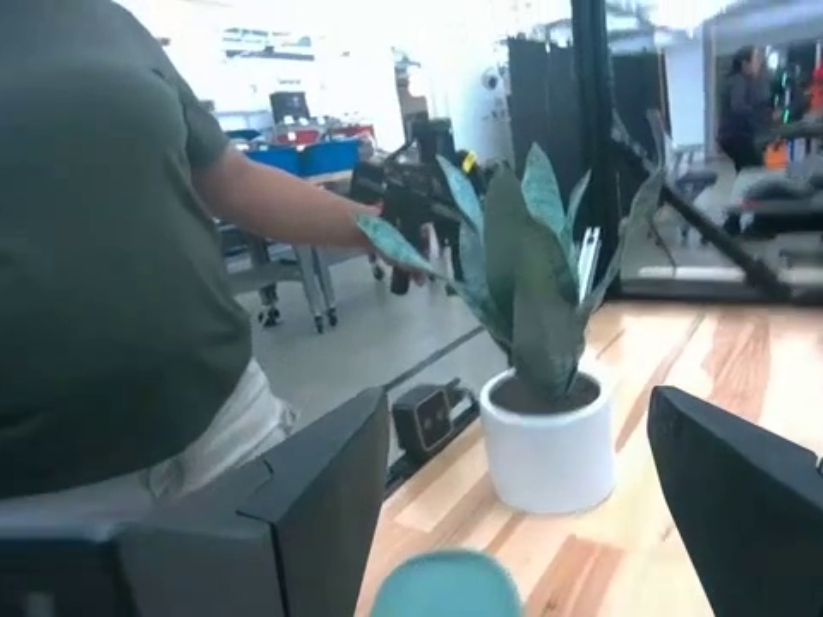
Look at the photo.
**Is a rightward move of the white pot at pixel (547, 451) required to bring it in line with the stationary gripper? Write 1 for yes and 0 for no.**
0

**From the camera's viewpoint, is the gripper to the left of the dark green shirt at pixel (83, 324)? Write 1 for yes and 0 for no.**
0

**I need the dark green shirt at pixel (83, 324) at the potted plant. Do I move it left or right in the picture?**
right

